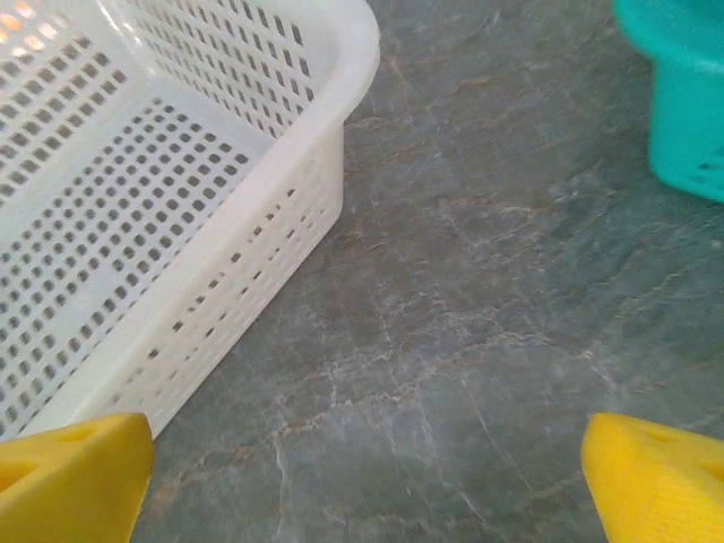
**Question:** Quick one: depth of pixel (169,272)?
**Answer:** 4.9 in

**Question:** does pixel (655,289) exceed 10 in in distance from the camera
(yes/no)
**Answer:** no

**Question:** Which of pixel (53,100) and pixel (568,187) is the camera farther from?
**Answer:** pixel (53,100)

**Question:** Give the depth of pixel (26,399) relative to the camera.
**Answer:** 9.8 in

**Question:** Which is the far one, pixel (491,220) or pixel (91,191)?
**Answer:** pixel (91,191)

